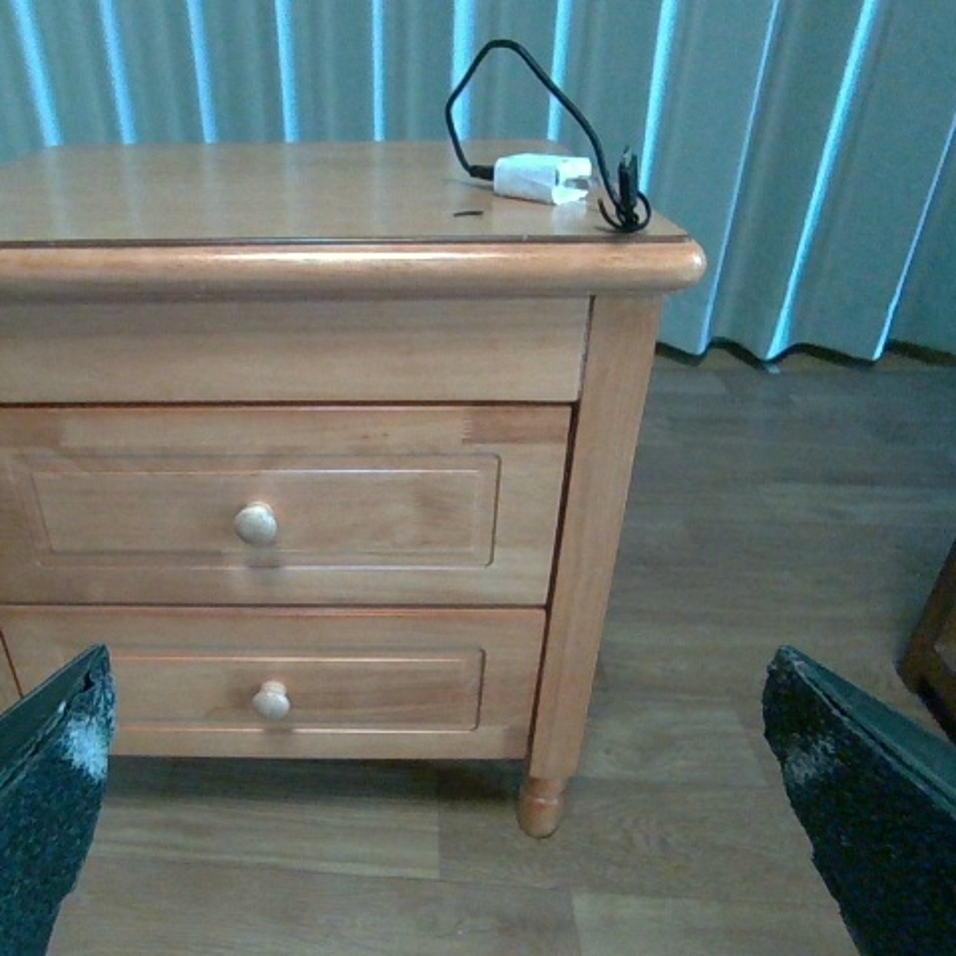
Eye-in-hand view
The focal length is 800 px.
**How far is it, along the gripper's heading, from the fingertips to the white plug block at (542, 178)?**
42.5 centimetres

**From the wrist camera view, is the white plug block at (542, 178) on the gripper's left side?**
Nope

